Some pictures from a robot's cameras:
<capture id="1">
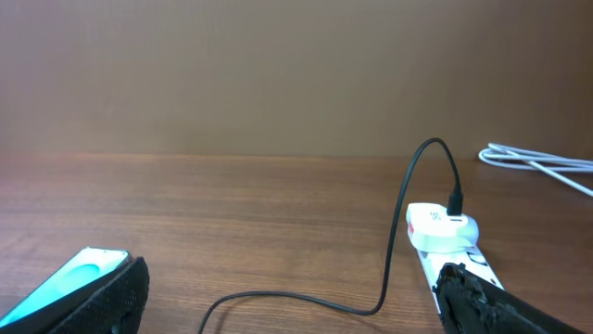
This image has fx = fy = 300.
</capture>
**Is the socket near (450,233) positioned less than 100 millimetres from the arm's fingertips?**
no

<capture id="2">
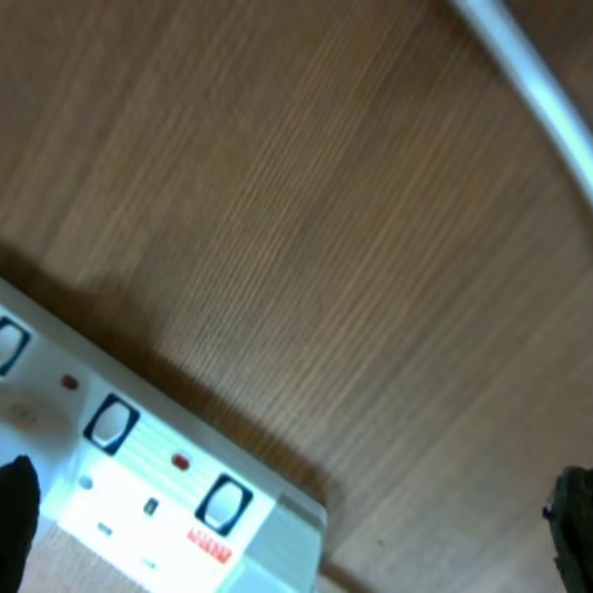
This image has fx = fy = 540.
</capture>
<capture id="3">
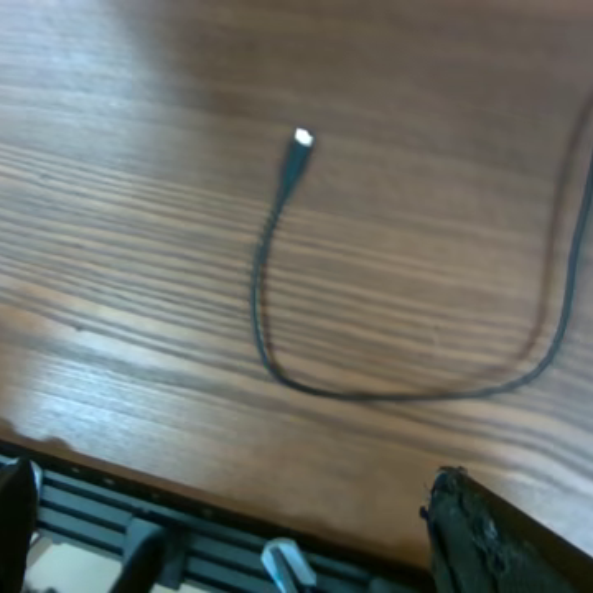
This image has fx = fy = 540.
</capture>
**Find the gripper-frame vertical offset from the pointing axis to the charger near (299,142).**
A correction of 20 millimetres up.

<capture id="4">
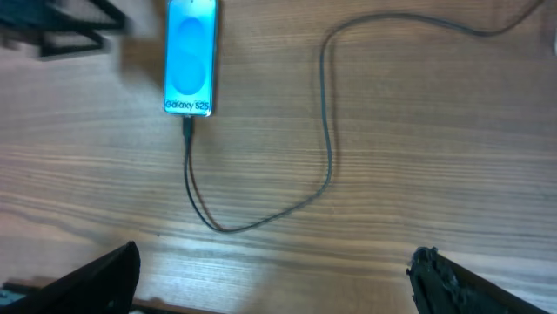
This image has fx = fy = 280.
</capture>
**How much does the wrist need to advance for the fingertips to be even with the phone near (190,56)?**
301 millimetres from the fingertips.

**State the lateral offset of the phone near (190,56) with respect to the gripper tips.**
110 millimetres to the left or so.

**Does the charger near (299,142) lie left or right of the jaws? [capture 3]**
Right, that's it.

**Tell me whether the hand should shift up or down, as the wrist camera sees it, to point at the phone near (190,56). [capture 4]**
The gripper should go up.

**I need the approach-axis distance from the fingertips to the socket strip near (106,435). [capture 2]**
93 millimetres ahead.

